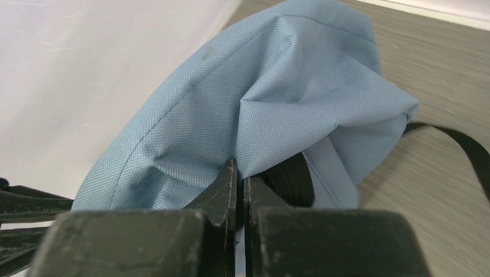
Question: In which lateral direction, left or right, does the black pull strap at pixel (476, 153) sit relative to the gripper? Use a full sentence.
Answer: To bring the tool in line with the black pull strap at pixel (476, 153), nudge it right.

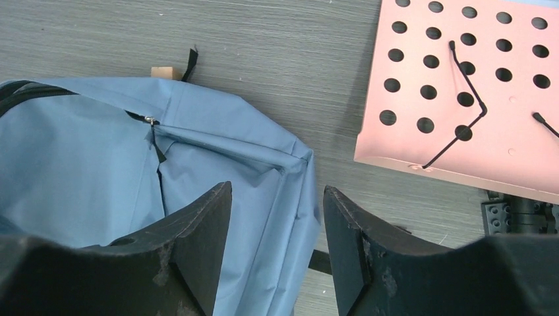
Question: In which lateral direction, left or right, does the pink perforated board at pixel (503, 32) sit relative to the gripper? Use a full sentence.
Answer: To bring the tool in line with the pink perforated board at pixel (503, 32), nudge it right.

